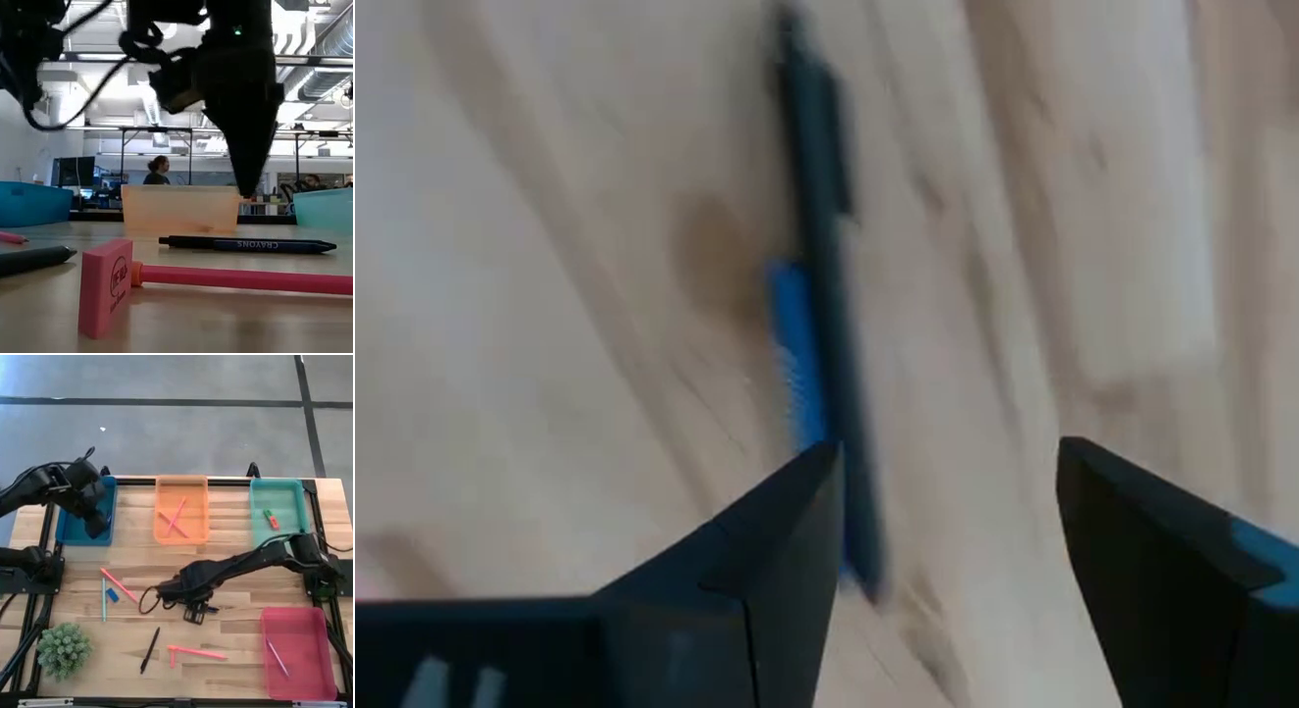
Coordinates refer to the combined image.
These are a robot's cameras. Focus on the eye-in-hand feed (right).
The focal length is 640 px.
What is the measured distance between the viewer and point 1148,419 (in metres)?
0.15

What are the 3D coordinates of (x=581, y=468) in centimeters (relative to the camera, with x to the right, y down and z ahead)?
(-5.9, 2.8, 16.1)

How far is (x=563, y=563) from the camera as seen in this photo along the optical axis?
0.562ft

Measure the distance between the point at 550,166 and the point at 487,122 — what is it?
0.01m

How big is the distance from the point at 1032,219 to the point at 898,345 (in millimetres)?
42

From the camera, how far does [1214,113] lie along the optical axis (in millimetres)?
129

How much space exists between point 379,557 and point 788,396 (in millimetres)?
112

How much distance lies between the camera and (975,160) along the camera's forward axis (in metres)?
0.13

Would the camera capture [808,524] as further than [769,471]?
No

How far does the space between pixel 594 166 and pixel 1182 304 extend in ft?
0.44

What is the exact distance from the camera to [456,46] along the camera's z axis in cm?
12.9

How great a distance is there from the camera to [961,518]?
16.6 cm

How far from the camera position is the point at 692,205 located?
0.14 meters

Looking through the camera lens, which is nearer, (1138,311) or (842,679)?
(1138,311)

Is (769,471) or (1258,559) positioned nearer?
(1258,559)

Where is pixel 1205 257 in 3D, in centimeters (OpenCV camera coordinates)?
(8.9, -2.3, 14.0)

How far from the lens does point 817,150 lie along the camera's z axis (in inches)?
5.04

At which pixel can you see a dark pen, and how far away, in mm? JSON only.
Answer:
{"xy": [817, 258], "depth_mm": 137}
